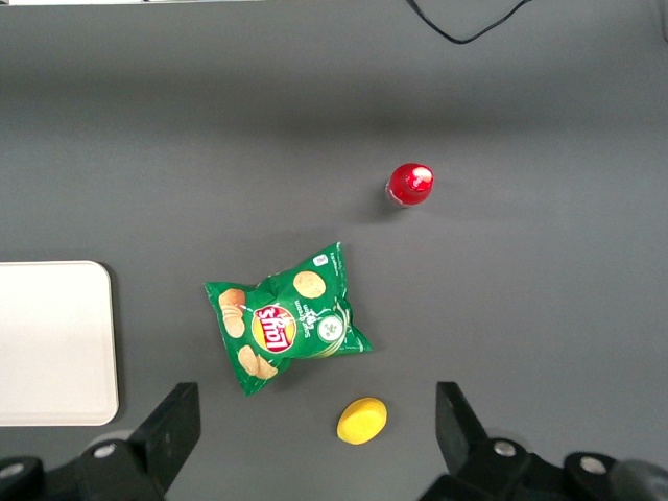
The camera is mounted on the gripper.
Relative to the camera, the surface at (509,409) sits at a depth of sixty-three centimetres.
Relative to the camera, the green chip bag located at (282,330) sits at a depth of fifty-three centimetres.
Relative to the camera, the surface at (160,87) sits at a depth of fifty-nine centimetres.
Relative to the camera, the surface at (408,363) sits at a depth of sixty-two centimetres.
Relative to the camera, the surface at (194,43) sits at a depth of fifty-eight centimetres.
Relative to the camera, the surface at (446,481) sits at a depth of nine centimetres.
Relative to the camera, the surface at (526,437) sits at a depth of sixty-seven centimetres.
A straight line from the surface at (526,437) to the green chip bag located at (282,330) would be forty-four centimetres long.
